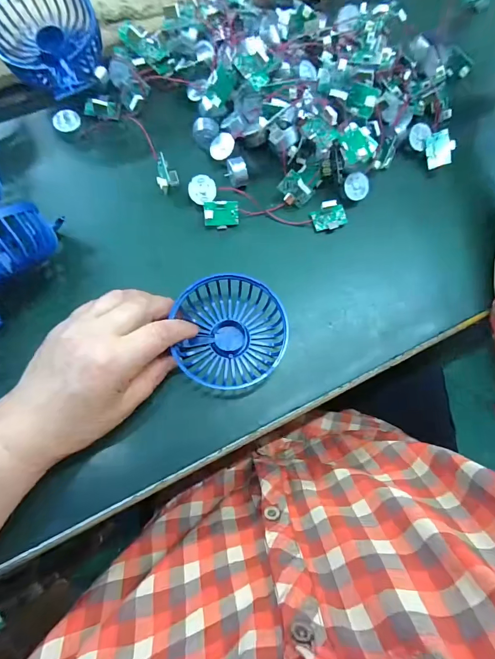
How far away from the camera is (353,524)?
242mm

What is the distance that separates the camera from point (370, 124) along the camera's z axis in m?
0.33

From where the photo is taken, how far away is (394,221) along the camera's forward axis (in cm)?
33.7

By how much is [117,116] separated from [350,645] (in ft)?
1.45

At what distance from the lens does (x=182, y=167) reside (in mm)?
338

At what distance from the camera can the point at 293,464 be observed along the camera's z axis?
1.093ft

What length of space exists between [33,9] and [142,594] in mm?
492

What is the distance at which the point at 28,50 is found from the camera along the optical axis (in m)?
0.34

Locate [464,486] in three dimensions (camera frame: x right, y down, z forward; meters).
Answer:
(0.148, 0.107, 0.229)

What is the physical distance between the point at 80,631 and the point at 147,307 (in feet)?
0.73

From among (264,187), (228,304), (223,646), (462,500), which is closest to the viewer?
(223,646)

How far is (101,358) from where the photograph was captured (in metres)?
0.22

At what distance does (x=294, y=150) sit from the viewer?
0.30 metres

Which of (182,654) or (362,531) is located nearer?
(182,654)

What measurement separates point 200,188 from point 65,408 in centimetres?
21.0

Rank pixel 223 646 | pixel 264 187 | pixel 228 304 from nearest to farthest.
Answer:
pixel 223 646, pixel 228 304, pixel 264 187

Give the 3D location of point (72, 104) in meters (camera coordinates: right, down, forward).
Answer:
(-0.163, -0.210, 0.347)

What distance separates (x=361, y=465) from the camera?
31.5 centimetres

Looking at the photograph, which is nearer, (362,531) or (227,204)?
(362,531)

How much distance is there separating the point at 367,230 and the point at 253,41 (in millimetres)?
195

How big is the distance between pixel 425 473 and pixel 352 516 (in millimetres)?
72

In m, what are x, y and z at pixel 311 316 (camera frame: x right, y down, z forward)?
(0.058, -0.011, 0.311)

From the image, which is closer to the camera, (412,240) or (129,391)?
(129,391)
